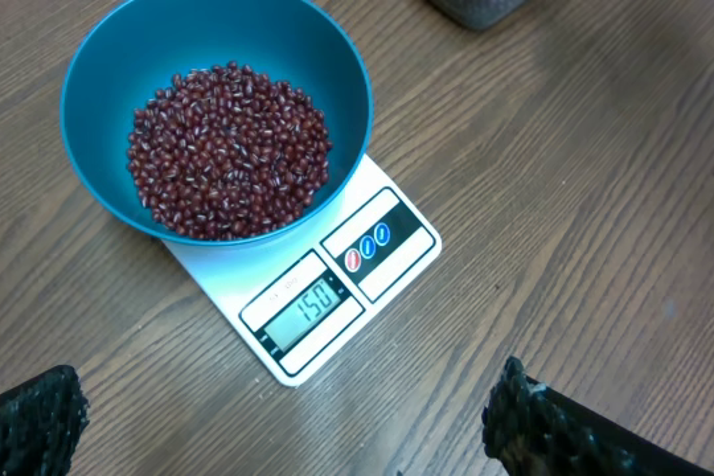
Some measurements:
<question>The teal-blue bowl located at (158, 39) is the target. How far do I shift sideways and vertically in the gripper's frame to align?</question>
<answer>left by 8.7 cm, up by 6.7 cm</answer>
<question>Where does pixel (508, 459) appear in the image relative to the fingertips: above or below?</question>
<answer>below</answer>
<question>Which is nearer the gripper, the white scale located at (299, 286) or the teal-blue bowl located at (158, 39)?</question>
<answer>the white scale</answer>
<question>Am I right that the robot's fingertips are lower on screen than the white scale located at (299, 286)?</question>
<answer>yes</answer>
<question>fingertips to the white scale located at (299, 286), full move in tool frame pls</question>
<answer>right by 0.4 cm, down by 8.3 cm, forward by 17.5 cm</answer>
